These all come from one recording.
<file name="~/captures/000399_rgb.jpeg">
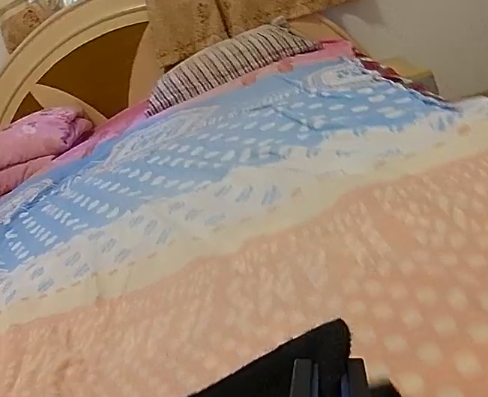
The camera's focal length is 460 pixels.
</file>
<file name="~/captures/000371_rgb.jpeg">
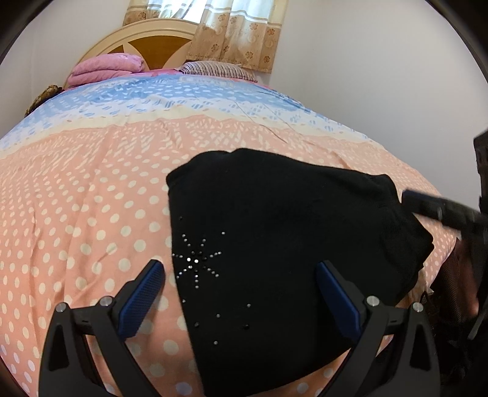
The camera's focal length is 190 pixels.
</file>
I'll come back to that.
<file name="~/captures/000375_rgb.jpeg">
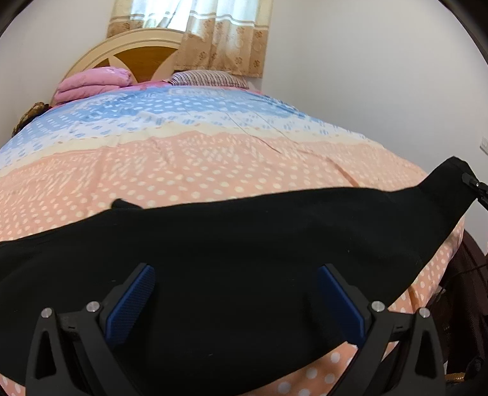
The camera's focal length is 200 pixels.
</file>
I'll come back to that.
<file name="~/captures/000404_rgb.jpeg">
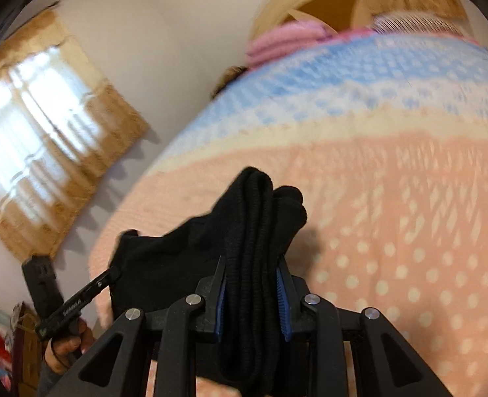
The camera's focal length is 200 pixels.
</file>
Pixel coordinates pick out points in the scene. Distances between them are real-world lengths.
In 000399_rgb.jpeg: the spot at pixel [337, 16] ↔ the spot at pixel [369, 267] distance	180 centimetres
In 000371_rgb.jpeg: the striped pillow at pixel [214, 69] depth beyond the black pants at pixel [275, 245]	107 centimetres
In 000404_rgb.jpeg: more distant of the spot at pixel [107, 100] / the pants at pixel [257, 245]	The spot at pixel [107, 100]
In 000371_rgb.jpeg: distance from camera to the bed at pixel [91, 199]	15 centimetres
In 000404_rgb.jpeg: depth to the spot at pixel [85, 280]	117 centimetres
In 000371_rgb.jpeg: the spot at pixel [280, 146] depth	31 centimetres
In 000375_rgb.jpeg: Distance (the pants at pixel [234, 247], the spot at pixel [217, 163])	16 centimetres
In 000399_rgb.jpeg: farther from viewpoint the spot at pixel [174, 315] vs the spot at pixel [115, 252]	The spot at pixel [115, 252]
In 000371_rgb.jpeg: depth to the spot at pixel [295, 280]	11 centimetres
